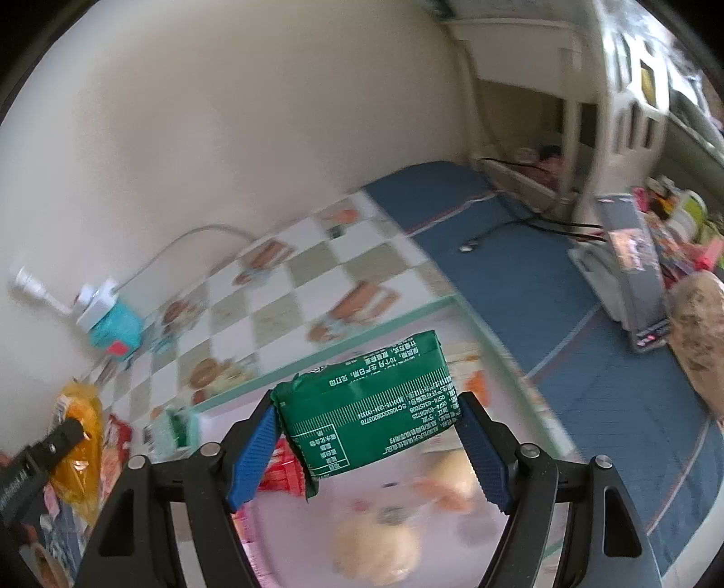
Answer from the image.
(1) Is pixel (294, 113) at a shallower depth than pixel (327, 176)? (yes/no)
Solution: yes
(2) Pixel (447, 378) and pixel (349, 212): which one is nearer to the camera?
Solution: pixel (447, 378)
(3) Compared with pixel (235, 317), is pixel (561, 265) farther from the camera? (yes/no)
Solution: no
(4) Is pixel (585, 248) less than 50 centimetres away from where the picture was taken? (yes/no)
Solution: yes
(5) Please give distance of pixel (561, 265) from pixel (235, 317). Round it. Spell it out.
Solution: forty-one centimetres
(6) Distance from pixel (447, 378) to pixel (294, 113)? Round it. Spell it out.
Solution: forty-one centimetres
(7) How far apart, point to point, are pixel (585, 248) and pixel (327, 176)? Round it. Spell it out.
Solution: thirty-nine centimetres
